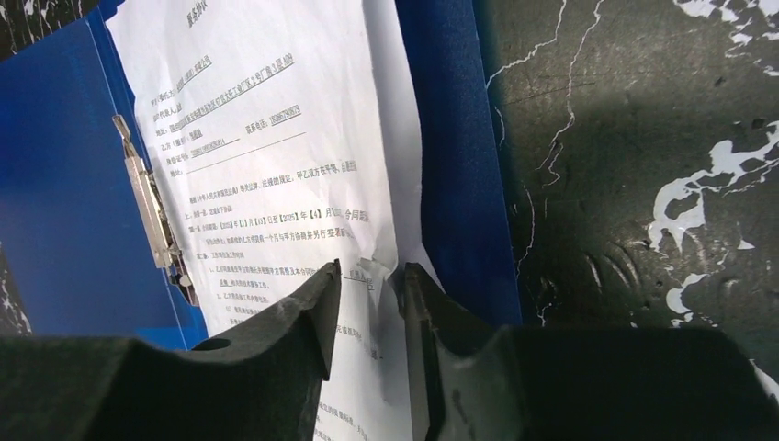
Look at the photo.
State the lateral offset of the Chinese sheet seen at (287,172) with respect to the gripper tips.
A: right by 40 mm
B: left by 40 mm
B

Report the distance the metal clip seen at (166,253) lies ahead of the fingertips along the gripper's heading.
A: 35 mm
B: 71 mm
B

Align with the metal clip seen at (166,253): left or right?
A: right
B: left
B

please estimate depth for the Chinese sheet seen at (287,172)
A: 294 mm
B: 709 mm
C: 456 mm
D: 189 mm
D

